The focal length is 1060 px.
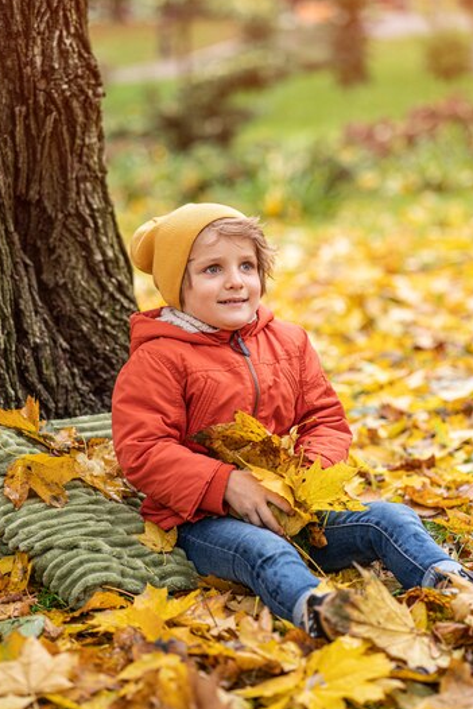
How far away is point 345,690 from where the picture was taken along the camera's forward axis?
198cm

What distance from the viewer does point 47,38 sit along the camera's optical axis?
10.5ft

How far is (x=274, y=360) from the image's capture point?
2839mm

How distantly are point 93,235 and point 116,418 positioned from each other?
95 cm

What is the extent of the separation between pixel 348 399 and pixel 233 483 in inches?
62.8

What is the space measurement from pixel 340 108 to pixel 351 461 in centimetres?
1795

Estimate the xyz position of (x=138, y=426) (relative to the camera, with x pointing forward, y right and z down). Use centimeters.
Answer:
(263, -24, 18)

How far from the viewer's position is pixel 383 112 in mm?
19509

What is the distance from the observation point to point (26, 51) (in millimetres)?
3174

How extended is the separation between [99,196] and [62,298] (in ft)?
1.18

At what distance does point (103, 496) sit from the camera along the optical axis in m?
2.86

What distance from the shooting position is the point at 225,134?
13691mm

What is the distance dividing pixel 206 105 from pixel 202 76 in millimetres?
3629

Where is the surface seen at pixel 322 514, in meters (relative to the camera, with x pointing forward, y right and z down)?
(2.68, 0.22, 0.40)

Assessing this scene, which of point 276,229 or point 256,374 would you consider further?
point 276,229

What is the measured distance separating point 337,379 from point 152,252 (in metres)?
1.84

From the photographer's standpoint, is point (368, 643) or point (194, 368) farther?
point (194, 368)

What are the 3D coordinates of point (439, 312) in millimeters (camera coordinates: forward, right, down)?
(5660, 1083, -226)

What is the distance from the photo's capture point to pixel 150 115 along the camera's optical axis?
1373cm

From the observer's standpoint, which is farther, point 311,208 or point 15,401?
point 311,208

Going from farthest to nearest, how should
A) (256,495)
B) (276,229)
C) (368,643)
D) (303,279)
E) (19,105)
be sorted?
(276,229) > (303,279) > (19,105) > (256,495) > (368,643)

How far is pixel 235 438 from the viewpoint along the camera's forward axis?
2.65 meters

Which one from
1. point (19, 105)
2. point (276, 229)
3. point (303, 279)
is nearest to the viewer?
point (19, 105)
